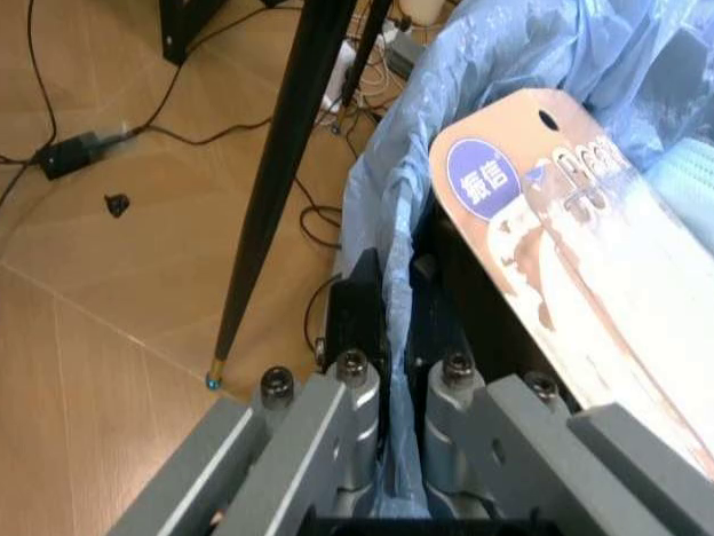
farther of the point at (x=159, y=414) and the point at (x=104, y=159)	the point at (x=104, y=159)
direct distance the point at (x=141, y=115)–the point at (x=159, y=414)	64.0 centimeters
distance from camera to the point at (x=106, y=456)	65.1 centimeters
